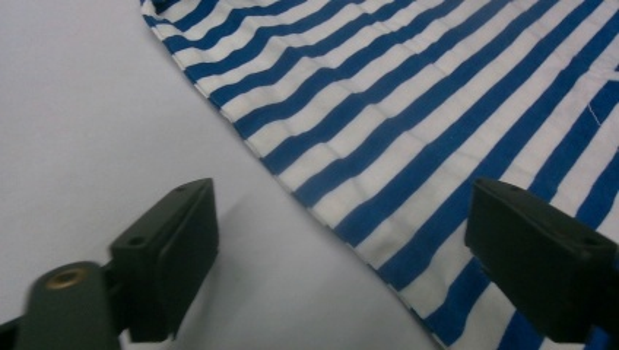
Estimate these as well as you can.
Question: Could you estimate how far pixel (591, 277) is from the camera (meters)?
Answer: 0.059m

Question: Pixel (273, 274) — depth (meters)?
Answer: 0.100m

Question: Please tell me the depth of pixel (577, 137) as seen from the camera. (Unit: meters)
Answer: 0.136m

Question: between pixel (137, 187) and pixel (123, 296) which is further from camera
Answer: Pixel (137, 187)

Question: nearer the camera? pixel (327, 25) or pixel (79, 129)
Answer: Pixel (79, 129)

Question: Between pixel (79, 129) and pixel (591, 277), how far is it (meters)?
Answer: 0.160m

